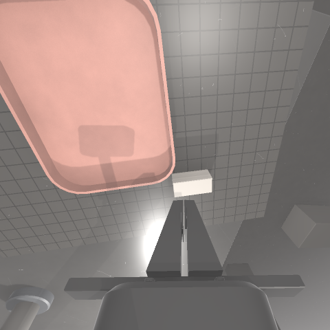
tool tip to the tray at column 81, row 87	20.6 centimeters
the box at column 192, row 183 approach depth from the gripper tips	11.2 centimeters
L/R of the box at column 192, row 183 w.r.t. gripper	right
